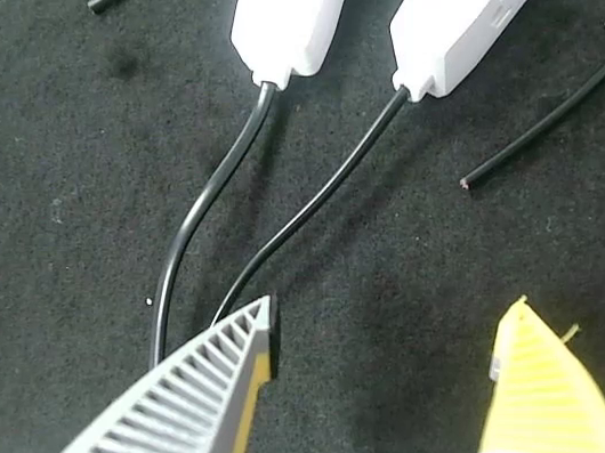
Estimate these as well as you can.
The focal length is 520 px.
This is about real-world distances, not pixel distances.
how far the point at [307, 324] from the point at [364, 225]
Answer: Roughly 0.035 meters
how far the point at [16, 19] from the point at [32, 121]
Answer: Roughly 0.056 meters
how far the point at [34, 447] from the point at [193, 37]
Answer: Roughly 0.157 meters
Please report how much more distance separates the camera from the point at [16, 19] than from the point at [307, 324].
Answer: Roughly 0.075 meters
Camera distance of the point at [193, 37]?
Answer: Roughly 0.200 meters
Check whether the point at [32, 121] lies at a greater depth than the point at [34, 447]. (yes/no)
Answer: Yes
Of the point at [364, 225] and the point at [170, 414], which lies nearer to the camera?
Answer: The point at [170, 414]
